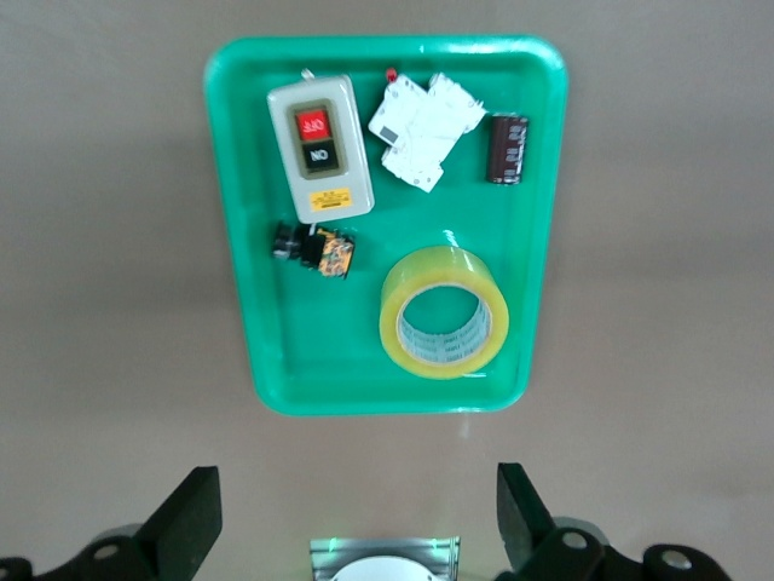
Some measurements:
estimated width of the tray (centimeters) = 26
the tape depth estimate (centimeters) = 43
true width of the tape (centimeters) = 11
